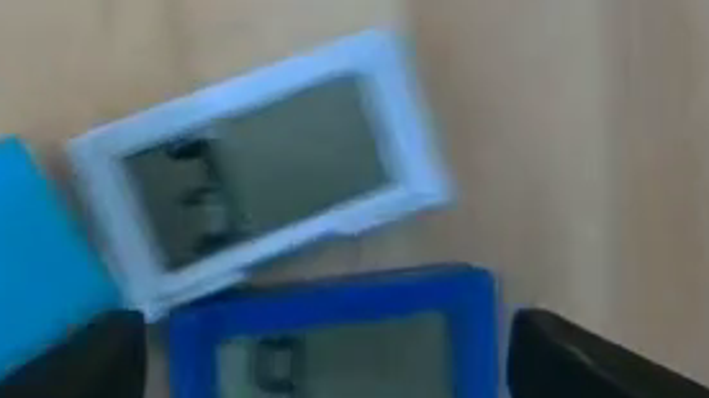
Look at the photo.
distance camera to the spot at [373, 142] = 15.5 cm
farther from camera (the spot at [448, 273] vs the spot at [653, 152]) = the spot at [653, 152]
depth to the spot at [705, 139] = 19.3 cm
